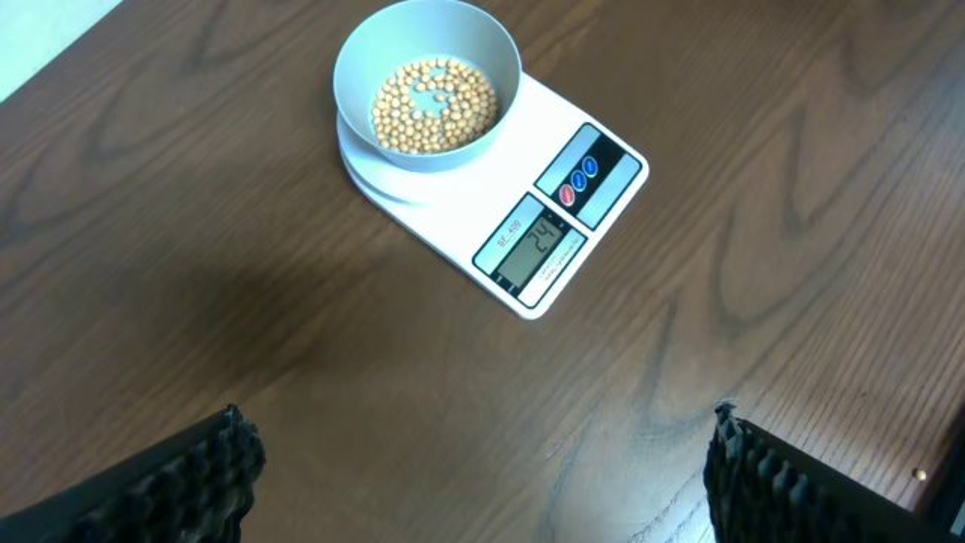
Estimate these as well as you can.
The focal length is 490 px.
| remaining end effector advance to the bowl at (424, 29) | 30.8 centimeters |
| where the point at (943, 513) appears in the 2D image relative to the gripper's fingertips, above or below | Below |
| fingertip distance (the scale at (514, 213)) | 26.3 centimeters |
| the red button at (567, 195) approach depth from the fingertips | 27.1 centimeters |
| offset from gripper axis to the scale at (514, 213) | 2.1 centimeters right, 4.4 centimeters down |
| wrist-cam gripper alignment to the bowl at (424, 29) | 4.2 centimeters left, 7.4 centimeters up |
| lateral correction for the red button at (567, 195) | Right |
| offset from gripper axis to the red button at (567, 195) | 5.9 centimeters right, 3.4 centimeters down |
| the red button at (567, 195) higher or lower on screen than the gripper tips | Higher |
